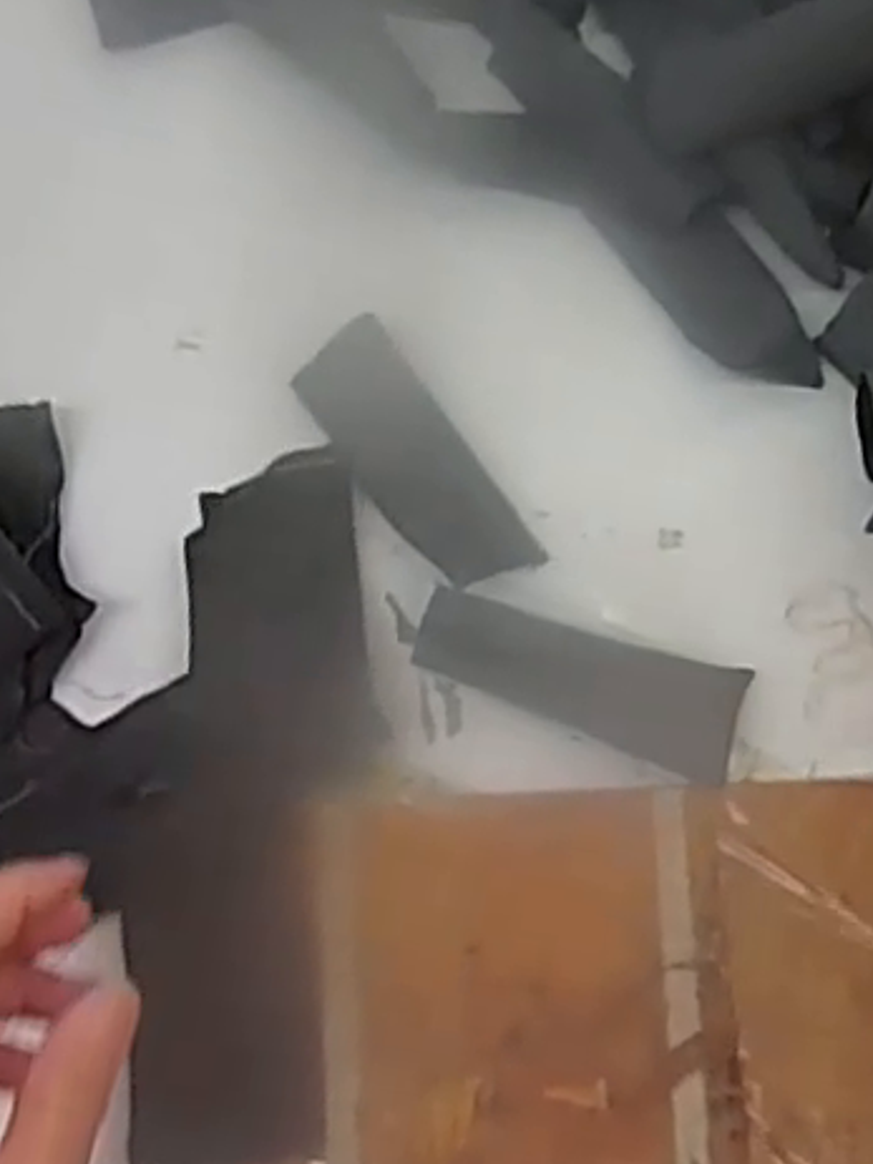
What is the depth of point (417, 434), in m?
0.481
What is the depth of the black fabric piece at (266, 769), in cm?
44.7
